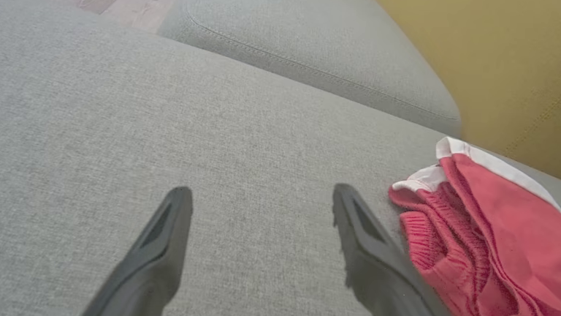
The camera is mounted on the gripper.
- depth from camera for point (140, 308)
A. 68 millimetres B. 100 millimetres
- A.
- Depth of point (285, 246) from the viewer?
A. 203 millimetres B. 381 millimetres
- A.
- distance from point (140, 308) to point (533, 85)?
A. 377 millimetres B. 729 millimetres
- B.
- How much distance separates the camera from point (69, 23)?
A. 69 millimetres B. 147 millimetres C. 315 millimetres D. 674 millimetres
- C.
